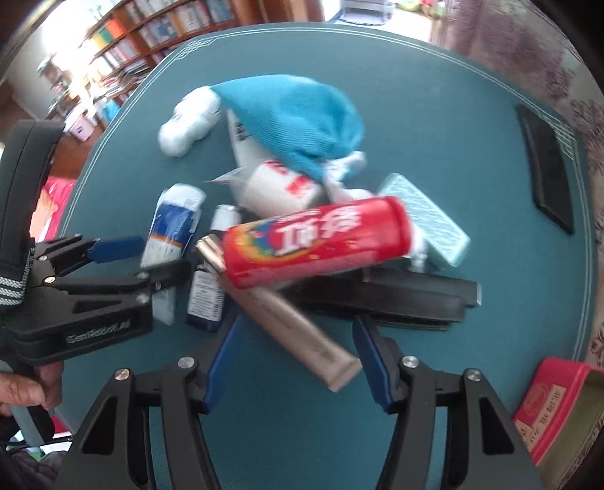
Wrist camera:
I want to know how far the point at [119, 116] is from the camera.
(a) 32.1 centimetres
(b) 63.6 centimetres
a
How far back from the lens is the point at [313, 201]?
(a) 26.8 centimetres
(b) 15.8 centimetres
b
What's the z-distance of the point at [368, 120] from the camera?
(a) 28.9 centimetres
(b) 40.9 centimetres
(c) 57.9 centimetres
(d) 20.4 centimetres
d
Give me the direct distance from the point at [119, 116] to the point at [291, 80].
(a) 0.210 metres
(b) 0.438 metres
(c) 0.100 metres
b
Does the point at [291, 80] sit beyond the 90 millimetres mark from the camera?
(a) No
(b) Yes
b
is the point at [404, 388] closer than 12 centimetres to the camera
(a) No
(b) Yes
b
